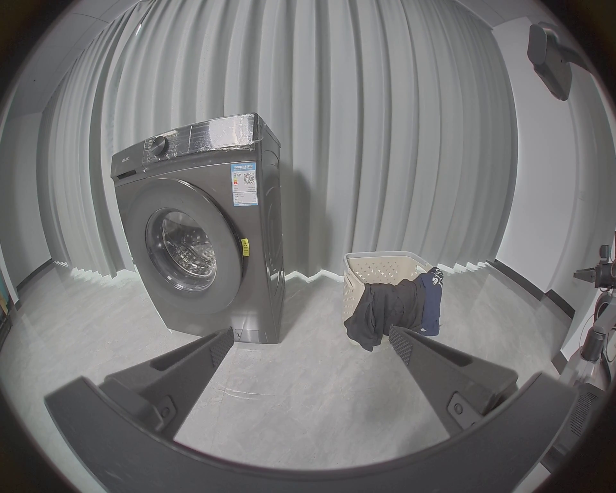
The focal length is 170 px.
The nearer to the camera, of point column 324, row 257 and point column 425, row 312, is point column 425, row 312.
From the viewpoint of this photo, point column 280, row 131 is 78.0 cm away.
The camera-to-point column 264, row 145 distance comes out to 41.7 cm.
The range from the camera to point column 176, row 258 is 57.9 cm.
